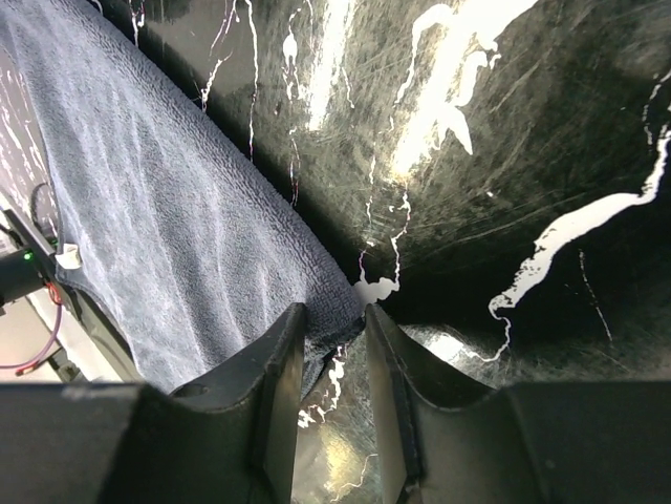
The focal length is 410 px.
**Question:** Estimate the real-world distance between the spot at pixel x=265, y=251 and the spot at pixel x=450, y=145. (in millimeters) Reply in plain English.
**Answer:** Roughly 88 mm.

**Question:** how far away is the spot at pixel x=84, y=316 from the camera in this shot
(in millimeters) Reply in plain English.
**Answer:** It's about 579 mm away.

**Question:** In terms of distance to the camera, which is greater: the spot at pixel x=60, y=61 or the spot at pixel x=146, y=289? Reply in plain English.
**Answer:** The spot at pixel x=146, y=289.

